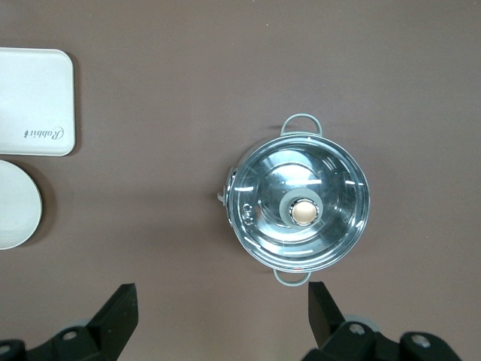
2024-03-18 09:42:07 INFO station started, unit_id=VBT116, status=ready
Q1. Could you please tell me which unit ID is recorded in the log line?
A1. VBT116

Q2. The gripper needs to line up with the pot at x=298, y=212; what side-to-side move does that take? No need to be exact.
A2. right by 0.10 m

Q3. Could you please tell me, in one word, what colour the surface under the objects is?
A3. Brown

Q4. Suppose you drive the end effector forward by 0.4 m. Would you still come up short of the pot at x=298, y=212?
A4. no

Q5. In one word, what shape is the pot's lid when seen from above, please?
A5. Round

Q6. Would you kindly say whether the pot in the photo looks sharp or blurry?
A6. Fairly sharp

